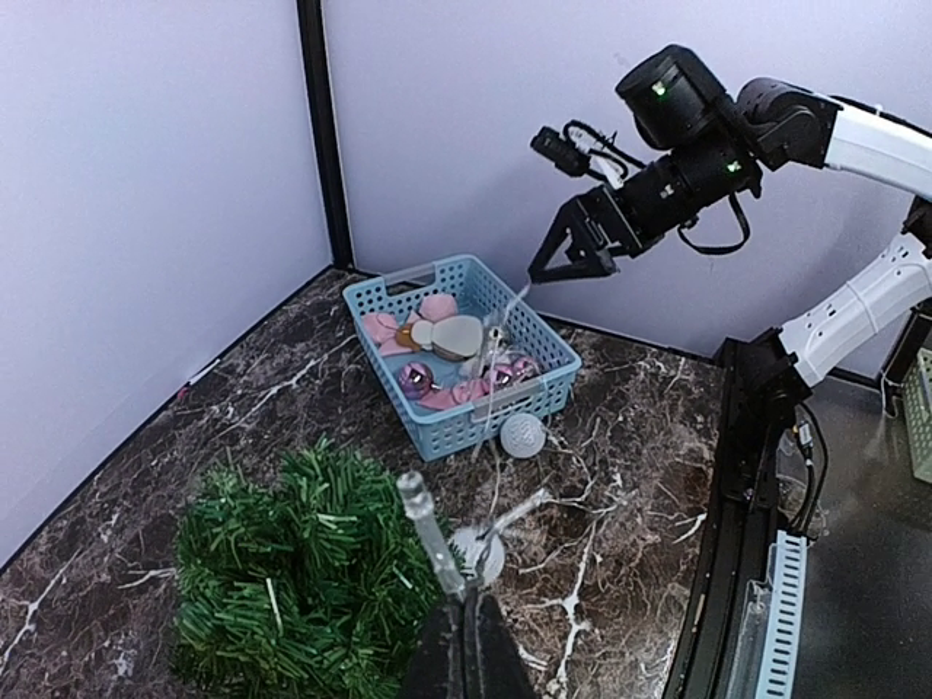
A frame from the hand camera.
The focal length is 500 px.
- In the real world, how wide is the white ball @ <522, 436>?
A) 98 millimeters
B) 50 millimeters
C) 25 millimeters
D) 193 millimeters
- B)
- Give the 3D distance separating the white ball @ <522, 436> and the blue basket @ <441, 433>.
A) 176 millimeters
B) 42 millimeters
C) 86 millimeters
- C)
